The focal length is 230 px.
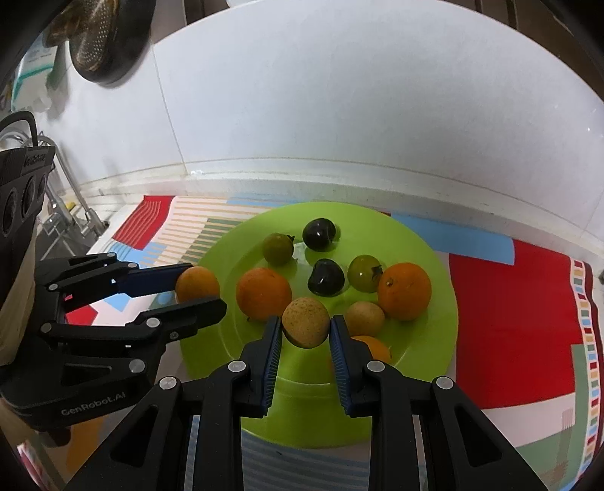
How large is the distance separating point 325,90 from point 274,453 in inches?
11.20

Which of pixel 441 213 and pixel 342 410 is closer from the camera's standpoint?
pixel 342 410

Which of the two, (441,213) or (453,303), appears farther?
(441,213)

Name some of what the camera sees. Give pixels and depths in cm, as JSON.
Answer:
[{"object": "tan speckled fruit", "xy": [306, 322], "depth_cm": 10.8}]

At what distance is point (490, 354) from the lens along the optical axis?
0.13 meters

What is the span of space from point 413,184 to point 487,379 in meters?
0.19

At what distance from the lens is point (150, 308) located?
0.19m

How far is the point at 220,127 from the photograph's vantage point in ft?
0.73

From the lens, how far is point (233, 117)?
21.0 centimetres

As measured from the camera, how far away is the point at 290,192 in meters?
0.25

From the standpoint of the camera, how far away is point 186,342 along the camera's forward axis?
0.483 ft

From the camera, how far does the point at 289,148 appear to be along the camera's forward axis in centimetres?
22.6

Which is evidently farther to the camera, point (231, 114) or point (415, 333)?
point (231, 114)

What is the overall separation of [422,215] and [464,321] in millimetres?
117

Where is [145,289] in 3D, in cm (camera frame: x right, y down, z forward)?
(-10.6, 2.0, 12.8)

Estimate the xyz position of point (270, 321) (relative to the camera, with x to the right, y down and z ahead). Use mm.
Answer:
(-17, 30, 110)

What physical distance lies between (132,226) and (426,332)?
384mm

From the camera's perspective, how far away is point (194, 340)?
149 millimetres
